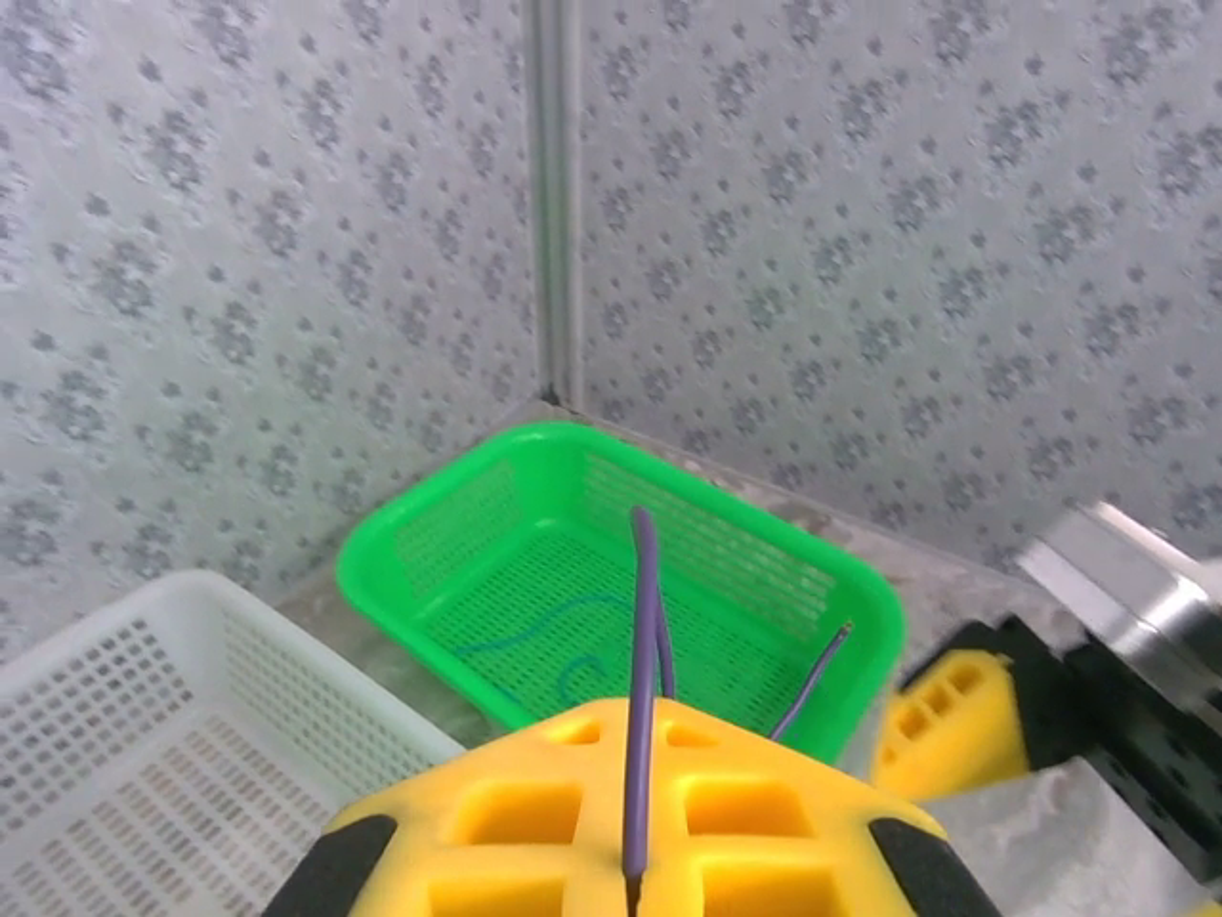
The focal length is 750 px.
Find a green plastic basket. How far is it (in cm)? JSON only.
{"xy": [499, 568], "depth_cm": 67.2}
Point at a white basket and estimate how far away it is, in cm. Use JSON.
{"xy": [184, 736], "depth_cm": 53.3}
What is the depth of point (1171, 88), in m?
0.500
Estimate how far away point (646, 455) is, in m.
0.651
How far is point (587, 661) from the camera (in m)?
0.594
